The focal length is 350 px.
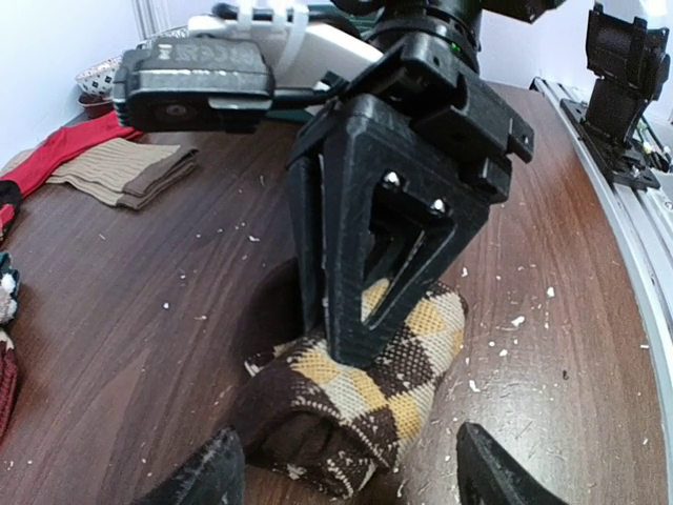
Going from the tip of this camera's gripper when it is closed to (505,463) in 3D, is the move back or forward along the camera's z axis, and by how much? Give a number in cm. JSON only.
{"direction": "back", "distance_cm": 2.6}

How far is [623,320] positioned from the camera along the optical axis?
6.30 inches

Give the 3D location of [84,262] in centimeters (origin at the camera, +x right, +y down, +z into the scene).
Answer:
(-18.2, 0.0, 20.0)

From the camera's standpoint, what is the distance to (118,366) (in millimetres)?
150

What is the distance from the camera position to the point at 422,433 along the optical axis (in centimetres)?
13.0

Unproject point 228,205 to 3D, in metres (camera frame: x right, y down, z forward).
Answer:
(-0.081, -0.040, 0.234)

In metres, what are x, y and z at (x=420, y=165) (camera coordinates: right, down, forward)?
(0.024, -0.032, 0.112)

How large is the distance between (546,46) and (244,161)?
0.504 meters

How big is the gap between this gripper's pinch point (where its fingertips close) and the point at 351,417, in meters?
0.008

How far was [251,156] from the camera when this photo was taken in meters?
0.280

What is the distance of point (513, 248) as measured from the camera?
7.93 inches

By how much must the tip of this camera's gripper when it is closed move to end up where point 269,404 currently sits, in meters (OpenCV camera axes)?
(-0.023, -0.011, 0.002)

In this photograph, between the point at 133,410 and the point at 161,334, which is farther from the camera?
the point at 161,334

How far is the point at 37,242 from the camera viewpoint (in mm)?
218

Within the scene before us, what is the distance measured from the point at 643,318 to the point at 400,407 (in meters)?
0.169

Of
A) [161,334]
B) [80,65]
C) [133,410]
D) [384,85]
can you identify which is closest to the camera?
[384,85]

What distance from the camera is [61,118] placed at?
0.416m

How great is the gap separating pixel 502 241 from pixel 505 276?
2.9 cm

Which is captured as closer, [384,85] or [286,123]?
[384,85]

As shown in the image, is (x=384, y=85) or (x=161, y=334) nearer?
(x=384, y=85)

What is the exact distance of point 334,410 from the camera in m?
0.095

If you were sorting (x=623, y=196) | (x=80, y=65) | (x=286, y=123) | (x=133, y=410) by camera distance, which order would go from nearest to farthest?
(x=133, y=410), (x=623, y=196), (x=286, y=123), (x=80, y=65)

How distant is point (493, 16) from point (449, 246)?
1.685 feet

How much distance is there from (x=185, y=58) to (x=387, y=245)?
0.107 meters

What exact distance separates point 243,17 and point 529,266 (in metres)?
0.191

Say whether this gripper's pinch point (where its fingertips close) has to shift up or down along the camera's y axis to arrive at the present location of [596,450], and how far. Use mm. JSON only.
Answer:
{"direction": "down", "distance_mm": 31}

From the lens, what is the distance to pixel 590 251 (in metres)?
0.198
